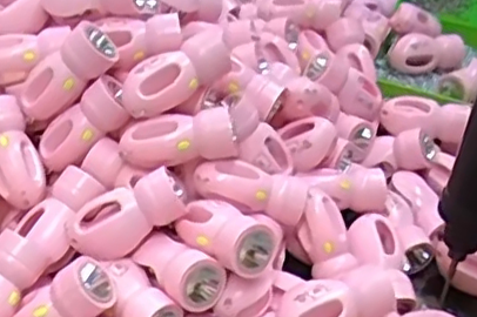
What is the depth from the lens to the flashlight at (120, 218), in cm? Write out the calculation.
Opposite edges: (75, 249), (179, 179)
True size parallel to the image plane ≈ 7.0 cm
Size in pixels = √((179 - 75)² + (249 - 179)²) = 125 px
Focal length ≈ 700 px
Distance = focal length · true size / size in pixels = 700 · 7.0 / 125 = 39.2 cm
